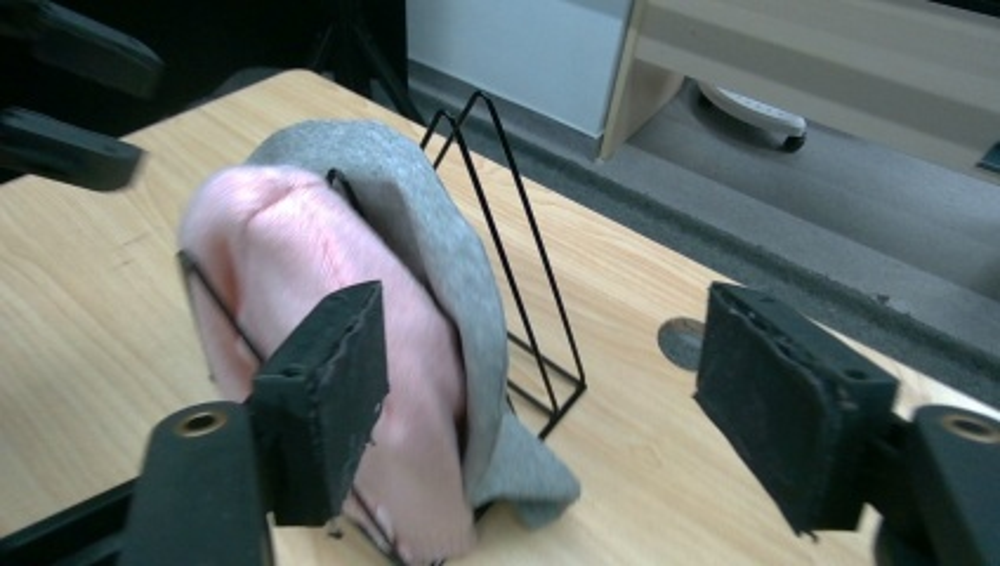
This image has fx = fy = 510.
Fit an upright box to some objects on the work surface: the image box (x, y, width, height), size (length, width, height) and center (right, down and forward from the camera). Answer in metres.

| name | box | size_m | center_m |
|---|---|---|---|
| black wire rack | [420, 90, 167, 349] | [0.193, 0.059, 0.026] | [0.004, 0.014, 0.378] |

